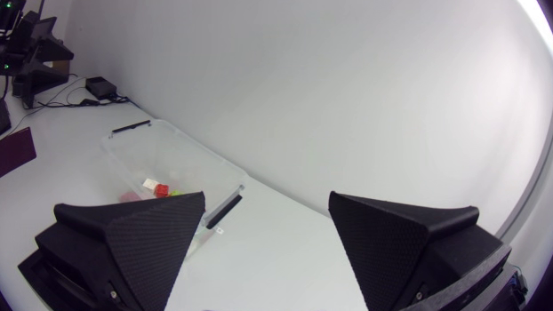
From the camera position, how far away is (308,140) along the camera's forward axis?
60.3 centimetres

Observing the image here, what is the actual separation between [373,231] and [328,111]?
0.519 m

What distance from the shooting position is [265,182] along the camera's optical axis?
70.5 cm

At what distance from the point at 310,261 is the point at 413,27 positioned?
0.699 metres

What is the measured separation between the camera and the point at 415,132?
48.7 cm

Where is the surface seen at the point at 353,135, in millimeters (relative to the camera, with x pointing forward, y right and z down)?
(553, 222, -56)

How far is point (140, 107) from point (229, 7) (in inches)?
24.86

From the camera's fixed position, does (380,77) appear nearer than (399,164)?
Yes

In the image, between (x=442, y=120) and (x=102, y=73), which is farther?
(x=102, y=73)

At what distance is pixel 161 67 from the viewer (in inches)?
26.79

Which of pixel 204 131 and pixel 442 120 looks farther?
pixel 204 131

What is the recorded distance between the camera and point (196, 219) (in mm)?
98

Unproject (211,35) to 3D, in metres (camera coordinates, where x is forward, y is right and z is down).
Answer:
(0.571, -0.219, -0.406)

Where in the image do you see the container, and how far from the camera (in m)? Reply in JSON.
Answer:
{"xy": [163, 147], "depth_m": 0.456}

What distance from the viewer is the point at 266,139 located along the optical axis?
64.6cm

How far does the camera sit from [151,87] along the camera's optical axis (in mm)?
732

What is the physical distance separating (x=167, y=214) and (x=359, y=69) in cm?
55.5

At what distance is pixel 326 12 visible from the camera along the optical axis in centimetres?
44.7
